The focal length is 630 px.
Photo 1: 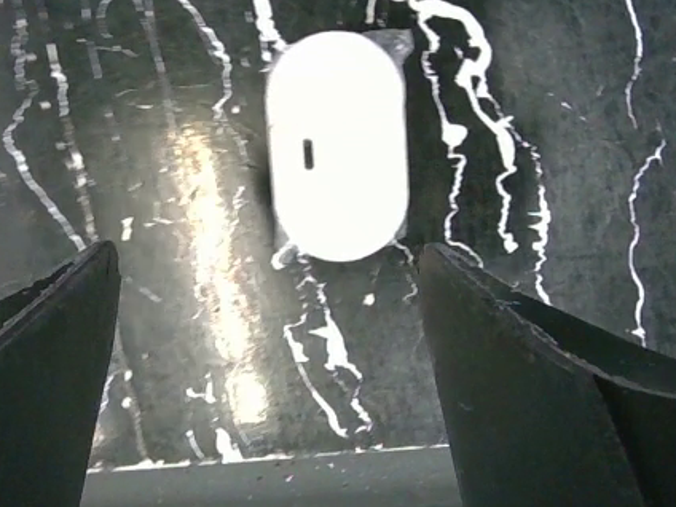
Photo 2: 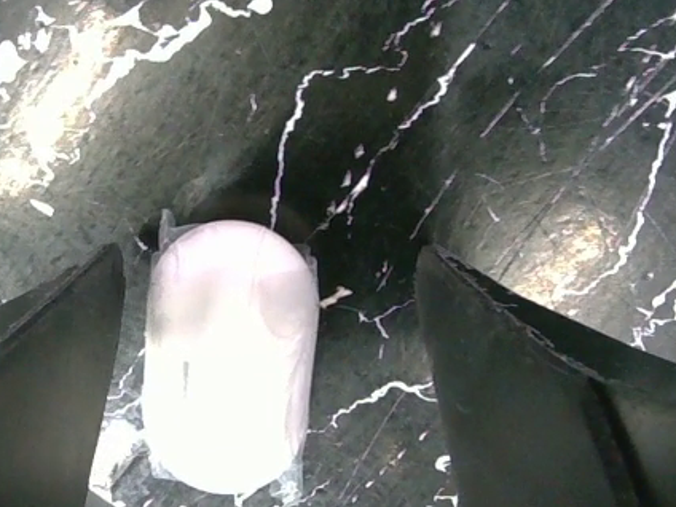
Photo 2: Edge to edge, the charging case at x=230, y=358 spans 38 mm.
